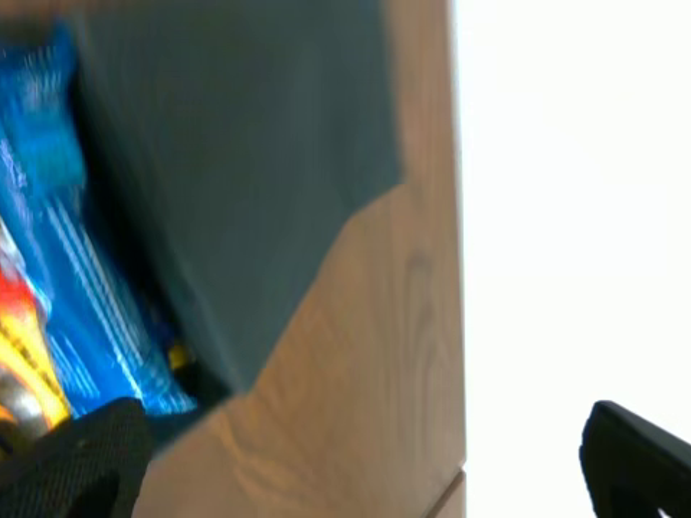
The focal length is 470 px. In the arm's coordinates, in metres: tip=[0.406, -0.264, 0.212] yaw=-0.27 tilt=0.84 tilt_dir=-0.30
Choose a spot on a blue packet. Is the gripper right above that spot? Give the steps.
Blue packet: pixel (5, 91)
Spot straight below the gripper: (22, 187)
Error right in the picture ≈ 0.001 m
Error up in the picture ≈ 0.046 m
Picture right, in the arm's axes = (cos(yaw), sin(yaw)) = (cos(-0.27), sin(-0.27)) = (0.964, -0.267)
Picture up, in the arm's axes = (-sin(yaw), cos(yaw)) = (0.267, 0.964)
Move = error right × picture right + error up × picture up = 0.001 × (0.964, -0.267) + 0.046 × (0.267, 0.964) = (0.013, 0.044) m
Goal = tip + move = (0.406, -0.264) + (0.013, 0.044) = (0.419, -0.220) m
Distance to move = √(0.013² + 0.044²) = 0.046 m
Lined up (within 0.02 m)? 0.046 ≥ 0.02, so no
